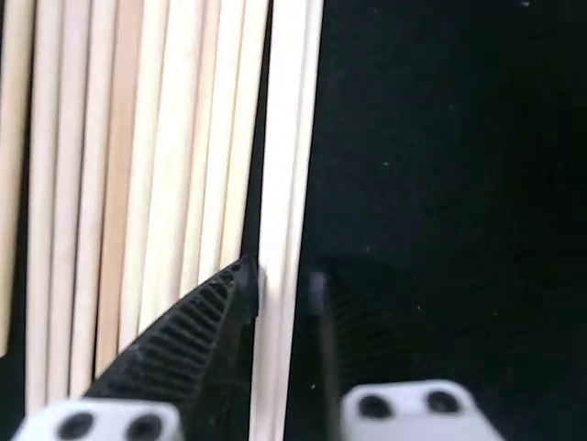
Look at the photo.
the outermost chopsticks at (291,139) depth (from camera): 109 millimetres
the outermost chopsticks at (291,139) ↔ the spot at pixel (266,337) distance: 61 millimetres
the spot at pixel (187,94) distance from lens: 108 millimetres
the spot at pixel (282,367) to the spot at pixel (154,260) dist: 51 millimetres
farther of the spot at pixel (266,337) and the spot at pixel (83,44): The spot at pixel (266,337)
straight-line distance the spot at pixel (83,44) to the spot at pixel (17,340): 90 millimetres
